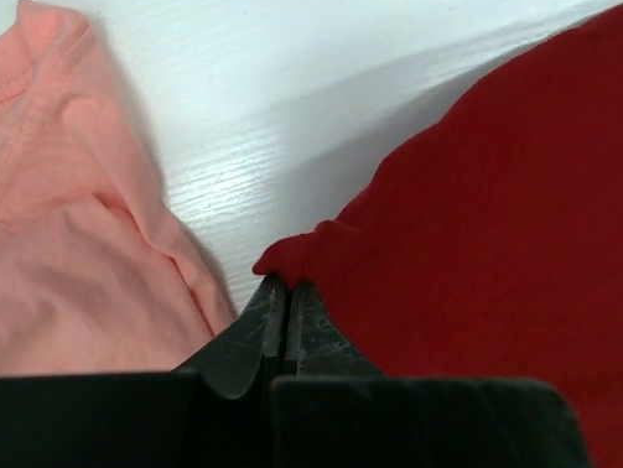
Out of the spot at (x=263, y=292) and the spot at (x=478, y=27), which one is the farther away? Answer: spot at (x=478, y=27)
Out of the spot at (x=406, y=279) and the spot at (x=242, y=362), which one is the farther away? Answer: spot at (x=406, y=279)
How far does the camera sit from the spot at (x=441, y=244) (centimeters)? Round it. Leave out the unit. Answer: 24
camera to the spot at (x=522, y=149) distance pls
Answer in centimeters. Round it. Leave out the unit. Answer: 23
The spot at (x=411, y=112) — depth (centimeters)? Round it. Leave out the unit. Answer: 24
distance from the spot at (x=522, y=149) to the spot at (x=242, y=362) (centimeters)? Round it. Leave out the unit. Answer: 20
